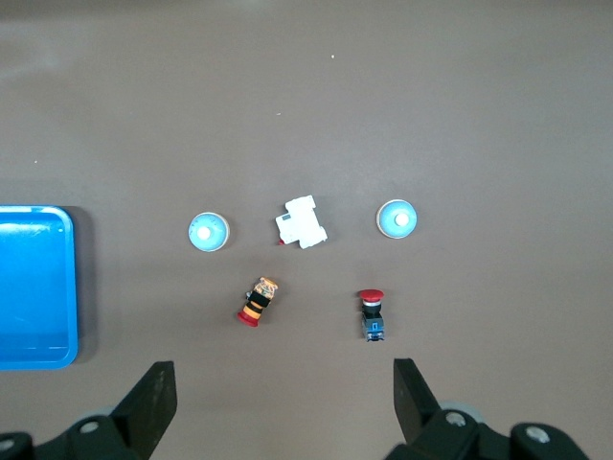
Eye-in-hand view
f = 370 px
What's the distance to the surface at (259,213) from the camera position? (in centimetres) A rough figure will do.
I'd say 61cm.
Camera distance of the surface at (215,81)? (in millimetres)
About 599mm.
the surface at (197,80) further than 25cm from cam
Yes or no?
Yes.
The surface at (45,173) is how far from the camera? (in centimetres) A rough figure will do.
I'd say 60cm.
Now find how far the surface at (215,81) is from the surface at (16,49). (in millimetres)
Roughly 320mm in a straight line.
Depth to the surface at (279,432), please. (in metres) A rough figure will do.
Looks like 0.64m.
